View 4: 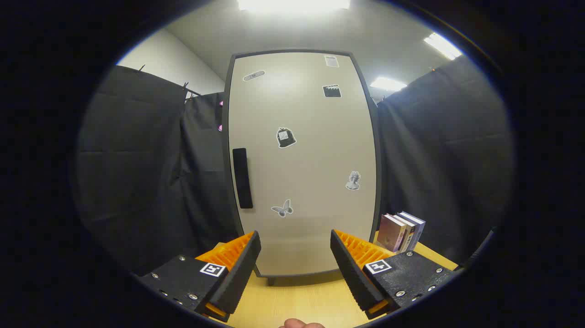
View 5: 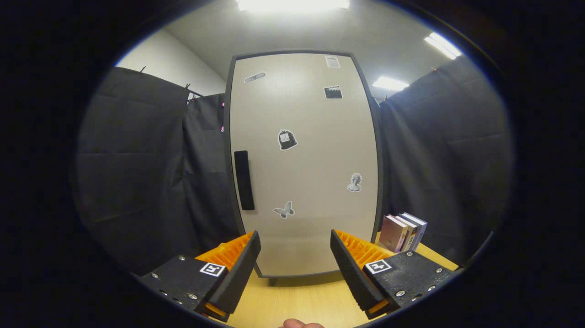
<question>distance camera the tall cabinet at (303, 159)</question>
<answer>0.321 m</answer>
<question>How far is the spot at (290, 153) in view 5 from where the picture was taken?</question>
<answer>0.319 m</answer>
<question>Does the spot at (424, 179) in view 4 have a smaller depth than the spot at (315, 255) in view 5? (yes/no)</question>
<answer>no</answer>
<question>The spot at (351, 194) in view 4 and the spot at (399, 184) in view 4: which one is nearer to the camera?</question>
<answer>the spot at (351, 194) in view 4</answer>
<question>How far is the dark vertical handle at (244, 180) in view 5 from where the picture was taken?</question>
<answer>0.295 m</answer>
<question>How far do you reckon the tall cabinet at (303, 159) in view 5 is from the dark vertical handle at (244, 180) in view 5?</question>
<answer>0.136 m</answer>
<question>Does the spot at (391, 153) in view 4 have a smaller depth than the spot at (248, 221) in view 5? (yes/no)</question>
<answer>no</answer>
